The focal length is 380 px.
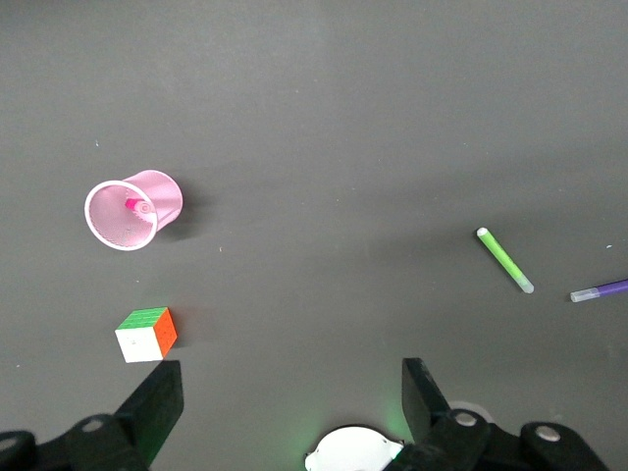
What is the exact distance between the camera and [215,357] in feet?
2.13

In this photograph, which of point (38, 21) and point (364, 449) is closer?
point (38, 21)

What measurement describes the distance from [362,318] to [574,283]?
1.077 feet

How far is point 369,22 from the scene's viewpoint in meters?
0.47

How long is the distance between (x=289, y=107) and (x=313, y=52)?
73mm

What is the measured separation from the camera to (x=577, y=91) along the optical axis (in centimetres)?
48.4

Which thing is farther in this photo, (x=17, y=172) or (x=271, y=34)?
(x=17, y=172)

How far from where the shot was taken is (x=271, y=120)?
1.677 feet

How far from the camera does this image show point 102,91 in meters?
0.51

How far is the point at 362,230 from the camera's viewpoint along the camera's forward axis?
56.0 cm

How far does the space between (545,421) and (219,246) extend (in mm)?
642

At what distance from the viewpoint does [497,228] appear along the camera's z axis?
55.1 cm

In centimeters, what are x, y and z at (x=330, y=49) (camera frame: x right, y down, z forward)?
(1.7, -24.0, 47.8)

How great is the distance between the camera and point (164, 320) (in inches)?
23.65

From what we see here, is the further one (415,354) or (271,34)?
(415,354)

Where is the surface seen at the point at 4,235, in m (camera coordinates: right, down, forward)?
(-0.483, -0.006, 0.583)
